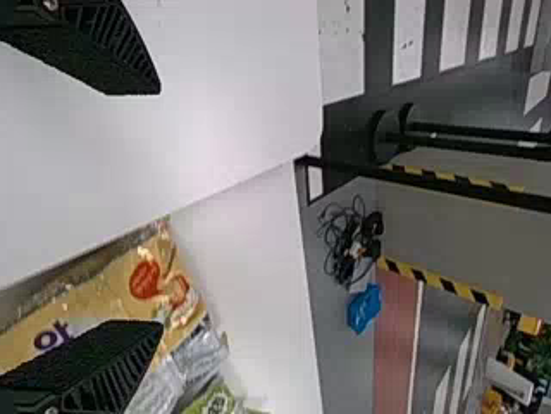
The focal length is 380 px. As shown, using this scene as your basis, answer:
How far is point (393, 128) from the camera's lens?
219.9 centimetres

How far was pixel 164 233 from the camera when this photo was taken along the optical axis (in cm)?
38.1

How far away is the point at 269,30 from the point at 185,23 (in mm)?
107

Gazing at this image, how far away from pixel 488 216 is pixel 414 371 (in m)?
2.651

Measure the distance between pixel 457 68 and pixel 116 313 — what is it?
324.4cm

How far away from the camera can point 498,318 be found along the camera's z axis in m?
7.763

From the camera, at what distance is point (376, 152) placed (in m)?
2.136

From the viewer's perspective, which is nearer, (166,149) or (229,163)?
(166,149)

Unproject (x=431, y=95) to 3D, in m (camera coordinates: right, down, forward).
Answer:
(1.130, -0.807, 2.629)

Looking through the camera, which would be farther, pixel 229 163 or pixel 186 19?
pixel 229 163

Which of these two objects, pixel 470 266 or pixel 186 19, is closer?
pixel 186 19

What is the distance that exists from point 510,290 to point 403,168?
885 millimetres

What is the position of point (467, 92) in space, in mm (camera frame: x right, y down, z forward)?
(1703, -1018, 3187)

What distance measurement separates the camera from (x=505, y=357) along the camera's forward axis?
8858mm

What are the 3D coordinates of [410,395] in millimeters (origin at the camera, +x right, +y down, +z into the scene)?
(1498, 2093, 4035)

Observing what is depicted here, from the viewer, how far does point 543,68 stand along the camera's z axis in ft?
16.122

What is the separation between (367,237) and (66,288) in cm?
206.6

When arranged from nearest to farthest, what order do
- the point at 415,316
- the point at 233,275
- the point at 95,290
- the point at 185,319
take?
the point at 95,290, the point at 185,319, the point at 233,275, the point at 415,316

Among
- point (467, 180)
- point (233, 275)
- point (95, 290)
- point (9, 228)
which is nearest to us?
point (9, 228)

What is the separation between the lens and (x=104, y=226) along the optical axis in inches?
12.66

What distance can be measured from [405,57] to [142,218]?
7.459 feet

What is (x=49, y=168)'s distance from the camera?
0.935 feet

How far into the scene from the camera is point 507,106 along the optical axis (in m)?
4.439
